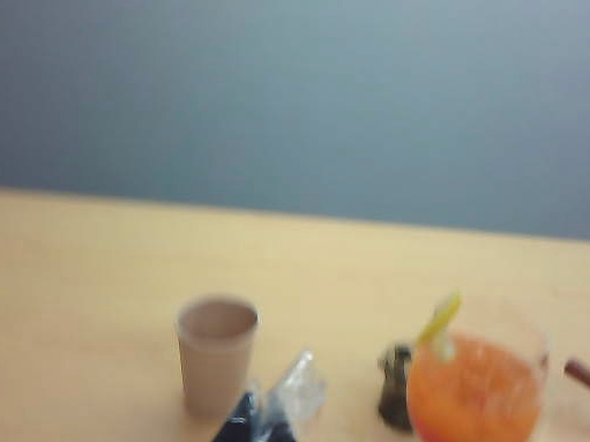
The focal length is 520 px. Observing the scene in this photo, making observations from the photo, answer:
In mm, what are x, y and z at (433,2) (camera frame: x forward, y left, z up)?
(1594, -428, 675)

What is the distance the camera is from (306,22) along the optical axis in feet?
5.17

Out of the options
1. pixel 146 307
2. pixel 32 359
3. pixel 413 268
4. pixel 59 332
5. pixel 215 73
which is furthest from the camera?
pixel 215 73

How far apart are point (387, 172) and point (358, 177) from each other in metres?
0.13

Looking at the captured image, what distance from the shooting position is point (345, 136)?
5.752 ft

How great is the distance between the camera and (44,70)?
1.65 metres

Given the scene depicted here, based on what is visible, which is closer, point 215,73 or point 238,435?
point 238,435

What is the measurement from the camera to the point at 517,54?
172.9 centimetres

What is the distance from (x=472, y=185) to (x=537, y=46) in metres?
0.52

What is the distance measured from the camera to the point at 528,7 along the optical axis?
1.65m

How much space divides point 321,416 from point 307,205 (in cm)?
138.5

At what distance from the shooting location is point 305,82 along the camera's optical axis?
1.66 meters

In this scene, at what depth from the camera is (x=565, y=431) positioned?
0.50m

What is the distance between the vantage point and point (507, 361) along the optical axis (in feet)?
1.05

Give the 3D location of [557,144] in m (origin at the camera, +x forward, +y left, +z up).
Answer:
(1.903, -0.965, 0.281)

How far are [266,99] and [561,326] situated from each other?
4.005 ft

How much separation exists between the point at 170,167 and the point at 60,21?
0.54 meters

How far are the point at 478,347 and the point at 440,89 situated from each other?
1576mm

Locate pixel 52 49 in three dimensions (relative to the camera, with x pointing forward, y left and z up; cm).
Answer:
(161.3, 73.8, 52.5)

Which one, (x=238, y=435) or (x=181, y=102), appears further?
(x=181, y=102)

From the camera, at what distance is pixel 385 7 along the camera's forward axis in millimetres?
1579

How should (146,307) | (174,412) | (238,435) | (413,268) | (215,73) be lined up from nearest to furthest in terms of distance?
(238,435) < (174,412) < (146,307) < (413,268) < (215,73)

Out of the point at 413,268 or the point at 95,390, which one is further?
the point at 413,268
